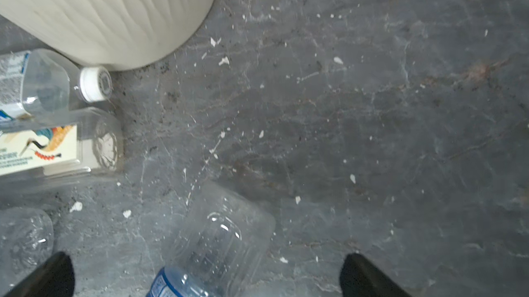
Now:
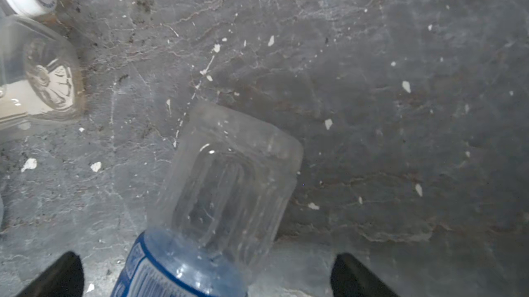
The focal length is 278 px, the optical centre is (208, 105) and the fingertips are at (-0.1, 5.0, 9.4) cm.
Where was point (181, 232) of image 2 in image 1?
[191, 270]
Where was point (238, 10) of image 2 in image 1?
[240, 109]
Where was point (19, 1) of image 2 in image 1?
[90, 92]
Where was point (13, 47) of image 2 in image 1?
[89, 130]
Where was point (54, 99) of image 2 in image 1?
[105, 163]
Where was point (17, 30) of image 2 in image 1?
[91, 118]
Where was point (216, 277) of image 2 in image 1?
out of view
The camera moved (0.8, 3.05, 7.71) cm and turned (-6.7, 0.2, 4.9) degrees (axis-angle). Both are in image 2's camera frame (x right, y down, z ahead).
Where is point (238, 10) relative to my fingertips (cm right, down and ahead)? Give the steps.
In image 1: (240, 109)
Lens distortion: small, but non-square pixels can throw off triangulation
Depth ~ 19.2 cm
Right of the camera ~ 2.1 cm
Down from the camera ~ -6.2 cm
Offset = (right, down, depth) - fingertips = (2.1, -6.2, 19.2) - (-0.1, 5.0, 9.4) = (2.2, -11.2, 9.8) cm
Between the fingers? no
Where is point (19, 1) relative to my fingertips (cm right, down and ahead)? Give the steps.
In image 1: (90, 92)
Lens distortion: small
Corrected for the turn = (90, 92) rotated by (6.7, -0.2, -4.9) degrees = (86, 69)
Disparity in y = 69 - 1 = 68 px
Pixels from centre = 69 - 105 = -36 px
Depth = (focal length * move down - pixels from centre * move ahead) / disparity = (278 * 3.05 - (-36) * 7.71) / 68 = (847.9 - (-277.56)) / 68 = 1125.46 / 68 = 16.6 cm
Right of the camera ~ -11.3 cm
Down from the camera ~ -5.9 cm
Offset = (right, down, depth) - fingertips = (-11.3, -5.9, 16.6) - (-0.1, 5.0, 9.4) = (-11.2, -10.9, 7.2) cm
Between the fingers? no
